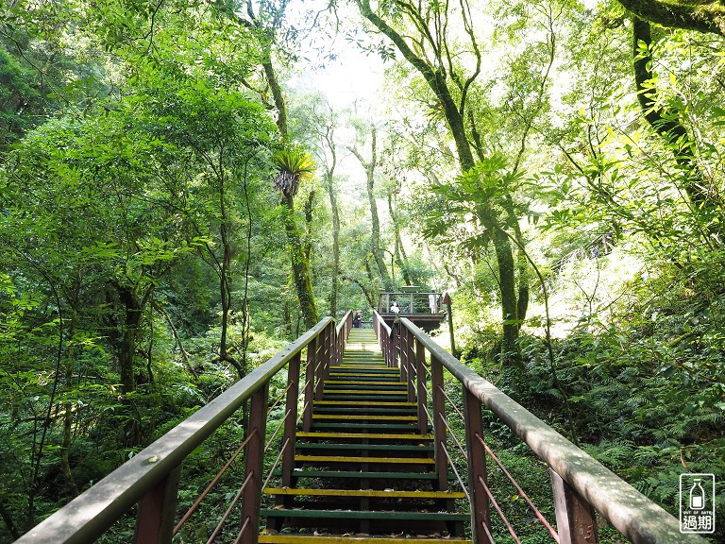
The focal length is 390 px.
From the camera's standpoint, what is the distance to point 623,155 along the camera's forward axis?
12.2 feet

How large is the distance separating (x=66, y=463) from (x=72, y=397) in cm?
120

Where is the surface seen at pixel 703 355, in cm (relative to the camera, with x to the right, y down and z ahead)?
(272, 67, 315)

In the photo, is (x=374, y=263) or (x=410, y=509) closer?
(x=410, y=509)

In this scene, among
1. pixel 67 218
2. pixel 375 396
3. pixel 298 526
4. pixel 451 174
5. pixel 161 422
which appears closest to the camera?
pixel 298 526

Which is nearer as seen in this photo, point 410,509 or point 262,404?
point 262,404

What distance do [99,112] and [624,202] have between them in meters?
6.30

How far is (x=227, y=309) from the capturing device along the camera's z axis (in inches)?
202

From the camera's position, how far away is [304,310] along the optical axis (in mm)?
10422

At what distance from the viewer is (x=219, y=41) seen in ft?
16.2

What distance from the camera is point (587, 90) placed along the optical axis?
292 inches

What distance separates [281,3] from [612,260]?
24.4ft

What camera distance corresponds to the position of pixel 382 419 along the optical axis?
169 inches

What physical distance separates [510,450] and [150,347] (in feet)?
17.7

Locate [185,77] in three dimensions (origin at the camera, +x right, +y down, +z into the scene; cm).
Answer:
(-209, -229, 467)

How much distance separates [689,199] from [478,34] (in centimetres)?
834

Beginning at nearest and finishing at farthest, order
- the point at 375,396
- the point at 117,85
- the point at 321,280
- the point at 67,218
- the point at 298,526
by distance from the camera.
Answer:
1. the point at 298,526
2. the point at 67,218
3. the point at 375,396
4. the point at 117,85
5. the point at 321,280

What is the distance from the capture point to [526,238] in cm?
1173

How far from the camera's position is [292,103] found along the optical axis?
70.7 feet

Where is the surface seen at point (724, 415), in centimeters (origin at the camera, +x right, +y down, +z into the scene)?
(344, 136, 375)

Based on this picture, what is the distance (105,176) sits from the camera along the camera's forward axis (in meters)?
4.64

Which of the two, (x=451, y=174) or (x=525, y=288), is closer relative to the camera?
(x=525, y=288)

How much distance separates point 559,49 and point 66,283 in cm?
977
